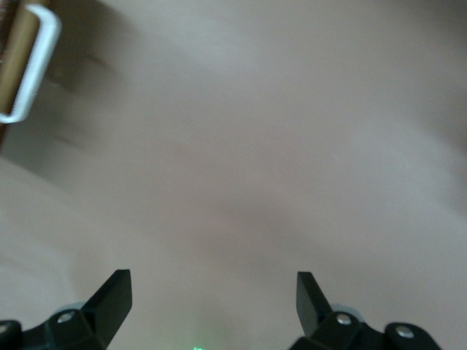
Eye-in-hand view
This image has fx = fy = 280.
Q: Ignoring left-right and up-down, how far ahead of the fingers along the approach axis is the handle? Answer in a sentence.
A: Looking down the gripper's axis, the fingertips are behind the handle by 9.9in.
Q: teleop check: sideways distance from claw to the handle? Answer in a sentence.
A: The left/right gap between the gripper fingers and the handle measures 9.5in left.
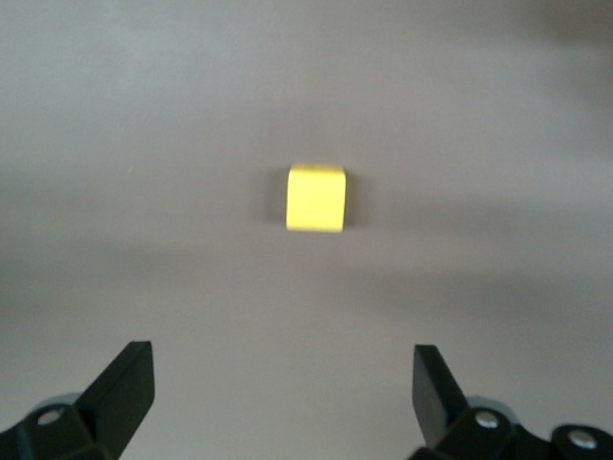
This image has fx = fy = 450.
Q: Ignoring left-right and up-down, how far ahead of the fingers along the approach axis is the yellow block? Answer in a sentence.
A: Looking down the gripper's axis, the fingertips are behind the yellow block by 8.8in.
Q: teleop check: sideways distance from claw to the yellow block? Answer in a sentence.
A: The left/right gap between the gripper fingers and the yellow block measures 0.5in right.
